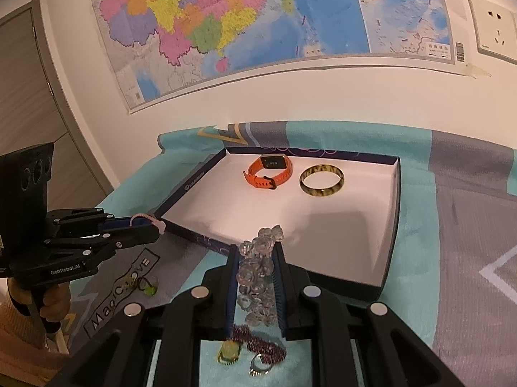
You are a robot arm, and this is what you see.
Query: Where, right or left, would the box at (340, 236) be in a top-bottom flipped copy of the picture?
(1) right (2) left
Result: (1) right
Query: After a vertical flip (top swapped with bottom), which half of the image would the part of the box at (340, 236) be in, right or left?
(1) right (2) left
Result: (1) right
